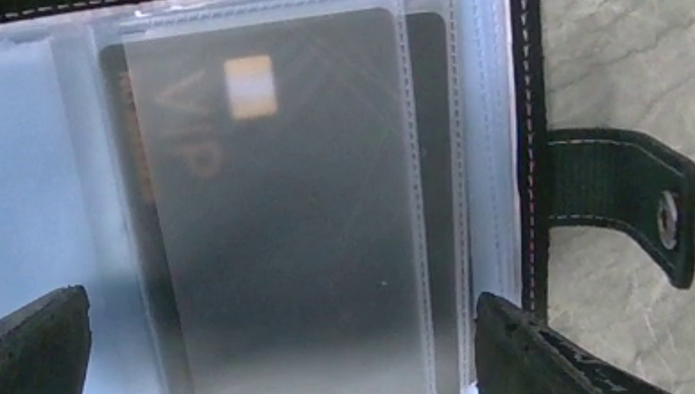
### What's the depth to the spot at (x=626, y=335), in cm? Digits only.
18.5

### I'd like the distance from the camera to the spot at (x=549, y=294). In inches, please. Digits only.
7.0

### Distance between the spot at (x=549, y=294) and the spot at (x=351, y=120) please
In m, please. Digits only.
0.066

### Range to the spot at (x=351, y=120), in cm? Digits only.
14.6

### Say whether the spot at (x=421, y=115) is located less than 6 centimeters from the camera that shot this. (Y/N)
N

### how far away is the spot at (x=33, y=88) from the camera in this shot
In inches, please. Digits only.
5.3

